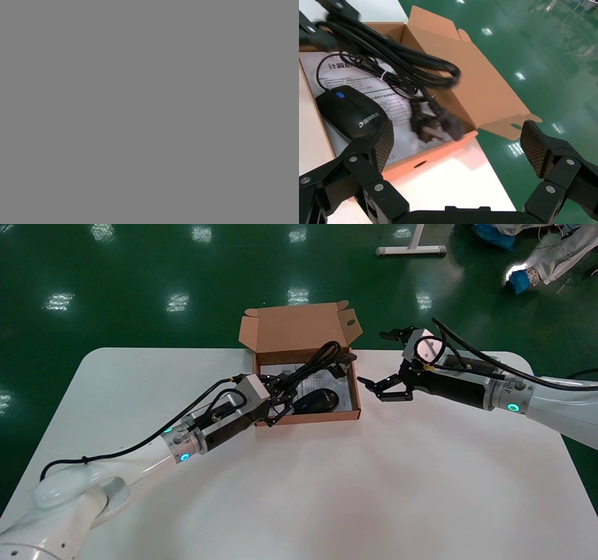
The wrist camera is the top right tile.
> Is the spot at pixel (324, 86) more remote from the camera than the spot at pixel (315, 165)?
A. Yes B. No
A.
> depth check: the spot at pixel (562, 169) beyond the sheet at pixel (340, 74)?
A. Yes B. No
B.
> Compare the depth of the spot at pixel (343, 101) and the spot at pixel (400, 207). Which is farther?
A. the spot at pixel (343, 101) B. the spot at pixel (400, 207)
A.
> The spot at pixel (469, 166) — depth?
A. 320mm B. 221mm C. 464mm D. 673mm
A.
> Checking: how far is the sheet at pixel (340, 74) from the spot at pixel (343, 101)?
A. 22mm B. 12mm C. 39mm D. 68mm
D.
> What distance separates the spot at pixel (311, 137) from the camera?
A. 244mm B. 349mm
A.
